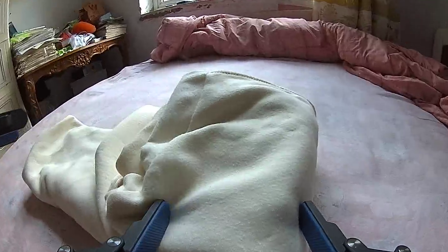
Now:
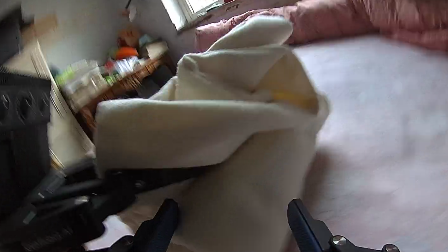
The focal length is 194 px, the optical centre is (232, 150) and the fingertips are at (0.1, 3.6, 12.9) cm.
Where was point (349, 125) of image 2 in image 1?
[322, 143]
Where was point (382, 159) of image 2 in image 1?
[355, 176]
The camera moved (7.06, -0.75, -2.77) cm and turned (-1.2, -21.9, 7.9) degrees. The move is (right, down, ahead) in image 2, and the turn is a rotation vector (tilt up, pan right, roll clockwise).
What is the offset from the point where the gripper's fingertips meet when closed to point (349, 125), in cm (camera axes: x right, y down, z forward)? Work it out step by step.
In image 1: (322, 143)
Lens distortion: too large to triangulate
Estimated depth ≈ 23.6 cm
Right of the camera ≈ 16.5 cm
Down from the camera ≈ -3.5 cm
From the fingertips = (right, down, depth) - fingertips = (16.5, -3.5, 23.6) - (0.1, 3.6, 12.9) = (16.4, -7.1, 10.7) cm
Between the fingers? no
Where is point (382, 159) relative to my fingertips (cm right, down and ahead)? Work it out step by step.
In image 1: (355, 176)
Lens distortion: large, but it mostly cancels out here
Corrected for the turn = (355, 176) rotated by (1.2, 21.9, -7.9) degrees = (505, 151)
Disparity in x = 505 - 382 = 123 px
Pixels from centre = 505 - 232 = 273 px
Depth = (focal length · move right - pixels from centre · move ahead) / disparity = (194 · 7.06 - 273 · (-2.77)) / 123 = (1369.64 - (-756.21)) / 123 = 2125.85 / 123 = 17.3 cm
Right of the camera ≈ 17.0 cm
Down from the camera ≈ 1.0 cm
From the fingertips = (right, down, depth) - fingertips = (17.0, 1.0, 17.3) - (0.1, 3.6, 12.9) = (16.9, -2.6, 4.4) cm
Between the fingers? no
